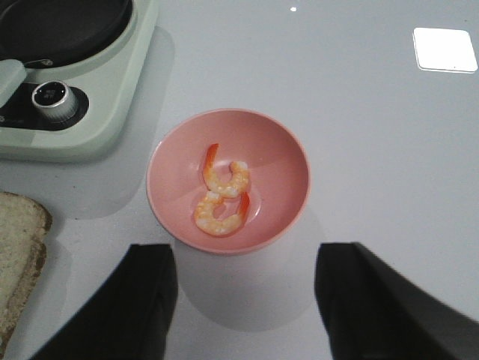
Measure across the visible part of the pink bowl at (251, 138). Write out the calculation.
True size ~ 13.3 cm
Edge pixels: (147, 181), (309, 181)
Apparent size = 309 - 147 = 162 px
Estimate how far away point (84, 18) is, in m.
0.400
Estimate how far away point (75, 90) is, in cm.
34.5
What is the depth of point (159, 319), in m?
0.093
